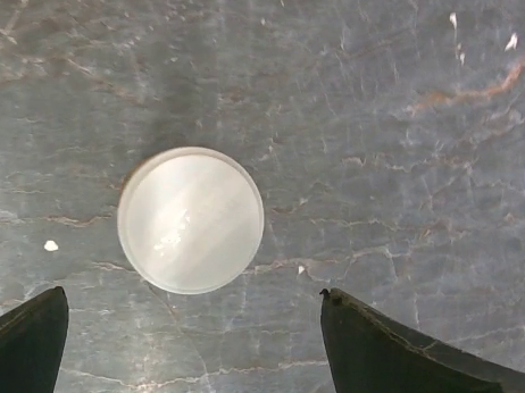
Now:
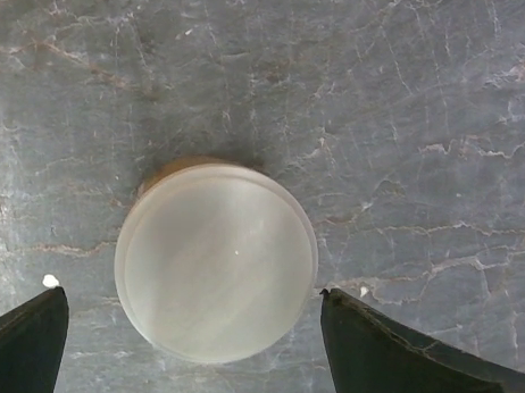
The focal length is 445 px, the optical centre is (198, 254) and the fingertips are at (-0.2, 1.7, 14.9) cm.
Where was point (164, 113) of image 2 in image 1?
[152, 118]
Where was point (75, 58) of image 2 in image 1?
[86, 71]
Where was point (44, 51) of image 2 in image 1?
[63, 63]
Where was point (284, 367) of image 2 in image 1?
[237, 330]
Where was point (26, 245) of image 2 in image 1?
[34, 215]
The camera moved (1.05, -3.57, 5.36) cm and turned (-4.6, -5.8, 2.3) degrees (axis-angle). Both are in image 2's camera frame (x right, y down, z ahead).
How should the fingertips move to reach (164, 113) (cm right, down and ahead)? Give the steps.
Same point in image 1: (152, 118)
Lens distortion: small
With the camera's turn undone = (152, 118) rotated by (4.6, 5.8, -2.3) degrees = (190, 80)
Shift in y = 80 - 113 = -33 px
Pixels from centre = 80 - 254 = -174 px
Depth = (focal length × move down - pixels from centre × move ahead) / shift = (445 × (-3.57) - (-174) × 5.36) / (-33) = (-1588.65 - (-932.64)) / (-33) = -656.01 / (-33) = 19.9 cm
Right of the camera = (x - centre x) × depth / focal length = (164 - 198) × 19.9 / 445 = -1.5 cm
Down from the camera = (y - centre y) × depth / focal length = (113 - 254) × 19.9 / 445 = -6.3 cm
From the fingertips = (right, down, depth) - fingertips = (-1.5, -6.3, 19.9) - (-0.2, 1.7, 14.9) = (-1.3, -8.0, 5.0) cm
Between the fingers? no
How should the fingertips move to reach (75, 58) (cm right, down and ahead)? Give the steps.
Same point in image 1: (86, 71)
Lens distortion: small
With the camera's turn undone = (86, 71) rotated by (4.6, 5.8, -2.3) degrees = (122, 36)
Shift in x = 122 - 75 = 47 px
Pixels from centre = 122 - 198 = -76 px
Depth = (focal length × move right - pixels from centre × move ahead) / shift = (445 × 1.05 - (-76) × 5.36) / 47 = (467.25 - (-407.36)) / 47 = 874.61 / 47 = 18.6 cm
Right of the camera = (x - centre x) × depth / focal length = (75 - 198) × 18.6 / 445 = -5.1 cm
Down from the camera = (y - centre y) × depth / focal length = (58 - 254) × 18.6 / 445 = -8.2 cm
From the fingertips = (right, down, depth) - fingertips = (-5.1, -8.2, 18.6) - (-0.2, 1.7, 14.9) = (-4.9, -9.9, 3.7) cm
Between the fingers? no
